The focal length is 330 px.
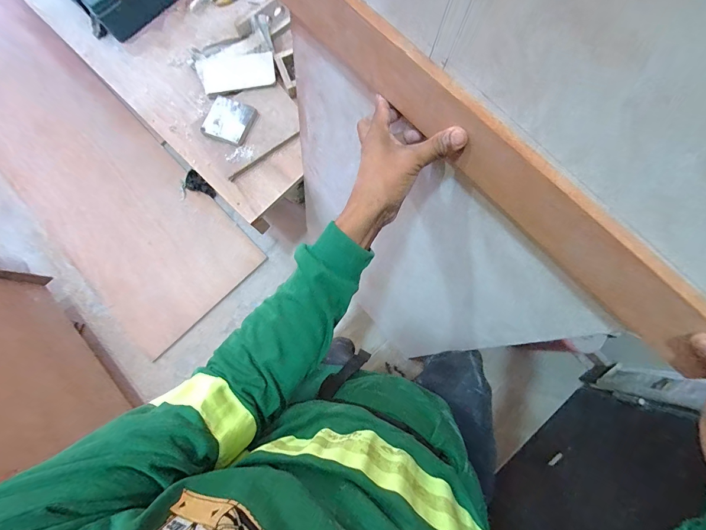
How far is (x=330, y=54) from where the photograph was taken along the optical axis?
0.466m

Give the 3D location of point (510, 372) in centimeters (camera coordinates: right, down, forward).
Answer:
(61.3, 42.0, 129.7)

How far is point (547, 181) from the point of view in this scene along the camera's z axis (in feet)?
1.045

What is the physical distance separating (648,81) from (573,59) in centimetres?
5.3

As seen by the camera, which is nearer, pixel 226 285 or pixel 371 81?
pixel 371 81

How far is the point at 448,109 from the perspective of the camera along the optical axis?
0.354 m

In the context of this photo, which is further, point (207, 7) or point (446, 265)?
point (207, 7)

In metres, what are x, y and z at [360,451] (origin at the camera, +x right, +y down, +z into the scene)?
(0.007, 0.164, 0.294)

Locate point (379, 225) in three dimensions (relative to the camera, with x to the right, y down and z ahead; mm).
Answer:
(30, -45, 380)

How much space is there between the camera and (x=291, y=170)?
897 mm

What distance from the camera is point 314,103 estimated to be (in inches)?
23.23

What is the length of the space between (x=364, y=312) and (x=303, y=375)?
35.84 inches

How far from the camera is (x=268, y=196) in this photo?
0.883 meters

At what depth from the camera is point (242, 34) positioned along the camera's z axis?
933 millimetres

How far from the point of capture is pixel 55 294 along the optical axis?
4.509ft

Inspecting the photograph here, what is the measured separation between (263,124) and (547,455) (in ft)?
4.471

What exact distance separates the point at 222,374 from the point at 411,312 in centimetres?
65.2

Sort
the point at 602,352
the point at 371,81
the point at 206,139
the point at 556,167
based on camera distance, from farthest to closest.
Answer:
the point at 602,352
the point at 206,139
the point at 371,81
the point at 556,167

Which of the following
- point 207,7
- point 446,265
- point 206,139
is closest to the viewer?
point 446,265

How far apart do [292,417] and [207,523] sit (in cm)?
14.7

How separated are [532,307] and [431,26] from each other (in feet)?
1.259

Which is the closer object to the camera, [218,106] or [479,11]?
[479,11]

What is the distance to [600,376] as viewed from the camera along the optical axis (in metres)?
1.205
